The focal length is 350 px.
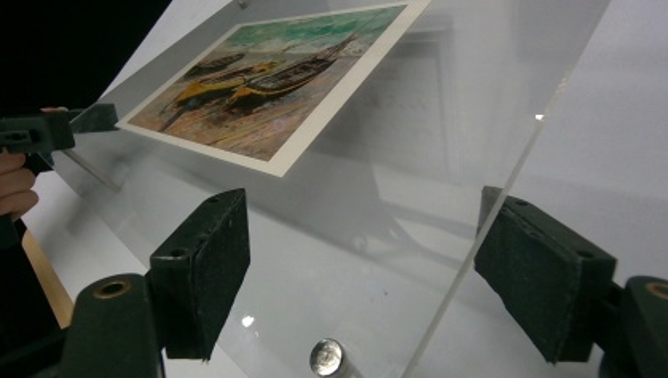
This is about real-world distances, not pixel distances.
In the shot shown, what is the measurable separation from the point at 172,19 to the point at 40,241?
1.061 ft

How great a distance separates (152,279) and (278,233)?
4.81 inches

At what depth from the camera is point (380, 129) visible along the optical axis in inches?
7.22

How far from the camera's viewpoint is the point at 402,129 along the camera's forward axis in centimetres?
17.5

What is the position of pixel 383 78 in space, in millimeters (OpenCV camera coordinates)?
(29, -64, 201)

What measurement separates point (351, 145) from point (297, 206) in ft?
0.145

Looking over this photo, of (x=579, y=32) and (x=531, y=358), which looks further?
(x=579, y=32)

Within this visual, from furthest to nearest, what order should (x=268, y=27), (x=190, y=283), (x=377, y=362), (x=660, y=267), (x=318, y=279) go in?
(x=268, y=27)
(x=318, y=279)
(x=377, y=362)
(x=660, y=267)
(x=190, y=283)

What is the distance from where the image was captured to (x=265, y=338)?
16.1 centimetres

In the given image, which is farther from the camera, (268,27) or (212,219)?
(268,27)

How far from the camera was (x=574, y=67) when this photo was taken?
14.4cm

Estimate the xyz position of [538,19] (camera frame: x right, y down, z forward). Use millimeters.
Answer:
(98, -81, 164)

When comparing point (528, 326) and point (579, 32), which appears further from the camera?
point (579, 32)

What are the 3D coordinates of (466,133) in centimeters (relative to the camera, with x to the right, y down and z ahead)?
(5.8, -2.5, 15.3)

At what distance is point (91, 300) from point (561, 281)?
3.43 inches

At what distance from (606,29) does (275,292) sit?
187 millimetres

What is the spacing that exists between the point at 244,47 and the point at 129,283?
0.210m

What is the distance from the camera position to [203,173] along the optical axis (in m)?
0.255

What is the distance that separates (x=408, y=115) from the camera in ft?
0.583

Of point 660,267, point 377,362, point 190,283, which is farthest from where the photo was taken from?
point 377,362

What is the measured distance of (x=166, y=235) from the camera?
0.795 feet

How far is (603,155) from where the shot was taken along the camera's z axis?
4.85 inches

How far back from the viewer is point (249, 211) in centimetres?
20.8
